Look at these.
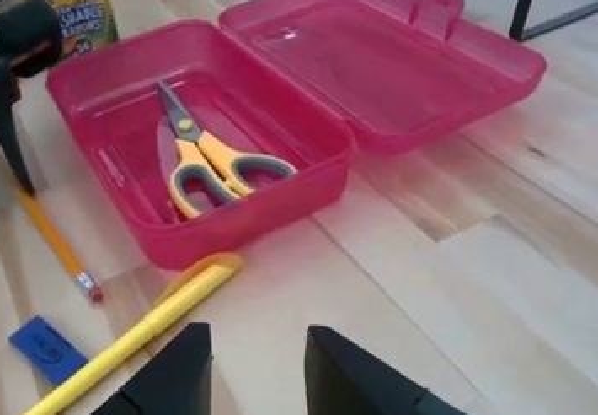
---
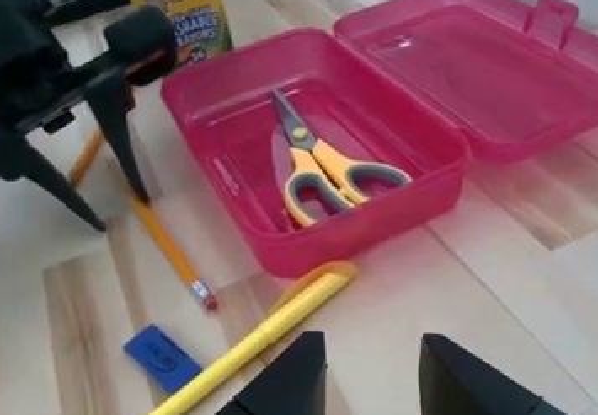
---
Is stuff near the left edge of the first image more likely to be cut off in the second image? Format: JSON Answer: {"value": "no"}
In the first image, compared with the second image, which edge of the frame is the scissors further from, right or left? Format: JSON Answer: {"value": "right"}
